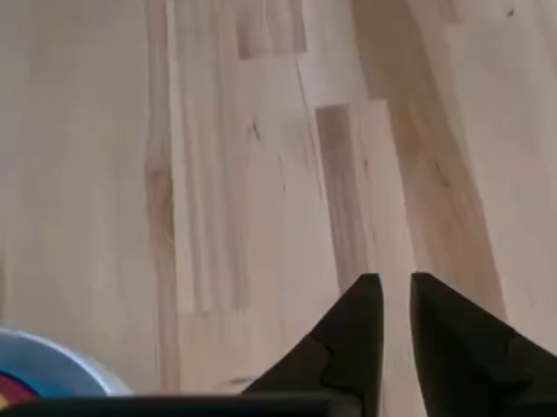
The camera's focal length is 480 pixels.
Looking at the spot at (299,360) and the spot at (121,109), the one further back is the spot at (121,109).
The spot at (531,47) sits 0.286 meters from the camera.
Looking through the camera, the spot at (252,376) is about 0.257 meters away.
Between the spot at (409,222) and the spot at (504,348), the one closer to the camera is the spot at (504,348).
